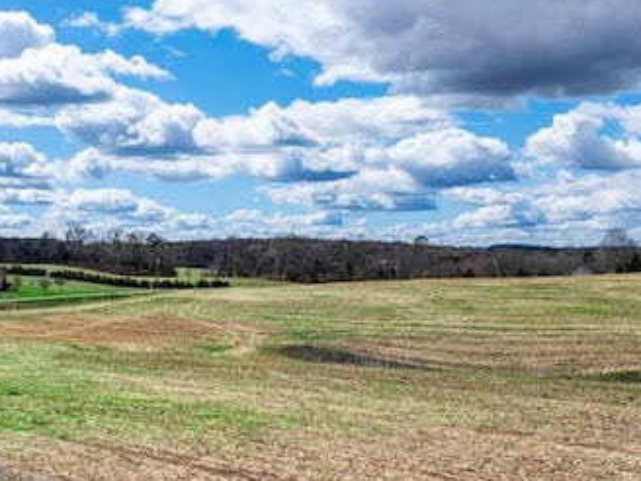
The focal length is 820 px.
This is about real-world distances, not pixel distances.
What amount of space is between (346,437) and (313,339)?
1144 inches

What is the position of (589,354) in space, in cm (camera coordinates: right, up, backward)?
(1432, -615, -4471)

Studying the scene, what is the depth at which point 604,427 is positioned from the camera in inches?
1081

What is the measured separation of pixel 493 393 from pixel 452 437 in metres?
10.0

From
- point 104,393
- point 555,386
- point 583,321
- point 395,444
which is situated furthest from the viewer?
point 583,321

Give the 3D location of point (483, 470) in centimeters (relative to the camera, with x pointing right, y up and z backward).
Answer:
(413, -585, -2099)

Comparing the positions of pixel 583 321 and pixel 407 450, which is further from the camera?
pixel 583 321

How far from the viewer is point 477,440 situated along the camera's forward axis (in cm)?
2478

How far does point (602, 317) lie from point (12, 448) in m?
44.5

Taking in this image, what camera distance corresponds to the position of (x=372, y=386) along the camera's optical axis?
120ft

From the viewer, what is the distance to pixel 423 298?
74011mm

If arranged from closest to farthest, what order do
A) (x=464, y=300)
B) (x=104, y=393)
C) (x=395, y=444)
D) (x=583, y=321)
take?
(x=395, y=444) < (x=104, y=393) < (x=583, y=321) < (x=464, y=300)

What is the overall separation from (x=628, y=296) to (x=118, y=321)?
137 feet

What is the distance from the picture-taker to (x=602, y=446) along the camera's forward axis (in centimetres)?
2447

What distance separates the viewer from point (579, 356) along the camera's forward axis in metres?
44.4

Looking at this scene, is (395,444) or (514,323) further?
(514,323)

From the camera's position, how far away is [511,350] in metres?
47.4

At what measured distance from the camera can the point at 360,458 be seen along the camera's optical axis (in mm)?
21899

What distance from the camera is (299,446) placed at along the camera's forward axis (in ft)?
75.6

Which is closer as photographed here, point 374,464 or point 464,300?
point 374,464

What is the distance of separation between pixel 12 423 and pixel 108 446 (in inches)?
177

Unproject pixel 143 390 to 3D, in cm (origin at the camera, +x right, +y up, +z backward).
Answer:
(-729, -617, -3329)

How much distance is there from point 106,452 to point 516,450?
37.5 feet
